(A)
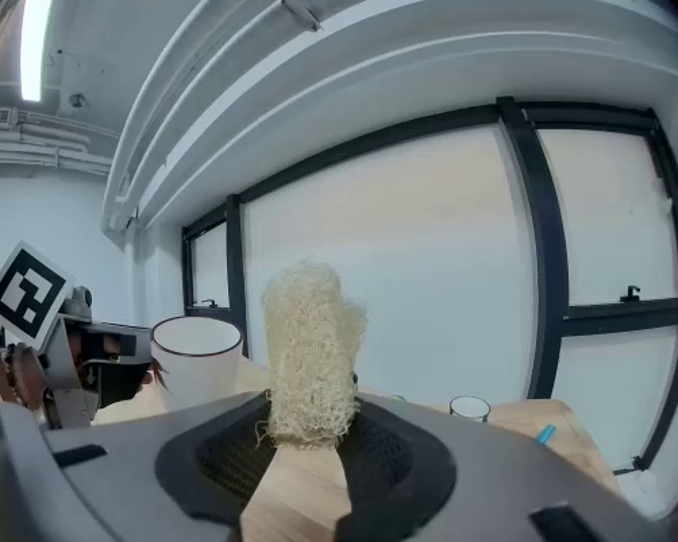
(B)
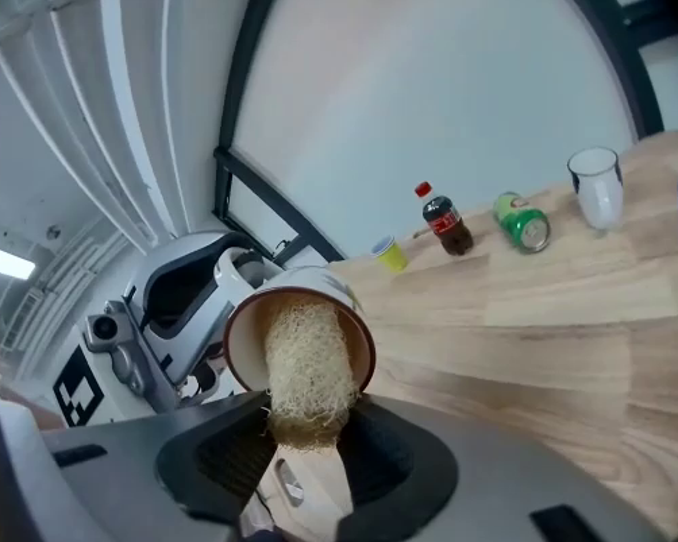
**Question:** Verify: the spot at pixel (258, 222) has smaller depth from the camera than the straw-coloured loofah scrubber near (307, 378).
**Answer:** no

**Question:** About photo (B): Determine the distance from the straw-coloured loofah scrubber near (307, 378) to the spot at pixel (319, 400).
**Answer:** 1.2cm

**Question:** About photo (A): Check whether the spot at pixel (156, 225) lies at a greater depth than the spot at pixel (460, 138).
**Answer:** yes

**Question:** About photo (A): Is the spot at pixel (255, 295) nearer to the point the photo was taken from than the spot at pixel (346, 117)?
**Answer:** no

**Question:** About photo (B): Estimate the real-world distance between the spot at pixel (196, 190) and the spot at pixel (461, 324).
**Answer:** 186.3cm

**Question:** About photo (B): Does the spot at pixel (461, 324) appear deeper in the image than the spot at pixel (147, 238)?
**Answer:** no

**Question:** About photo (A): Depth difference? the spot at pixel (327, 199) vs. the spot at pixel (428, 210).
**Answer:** 22.6cm

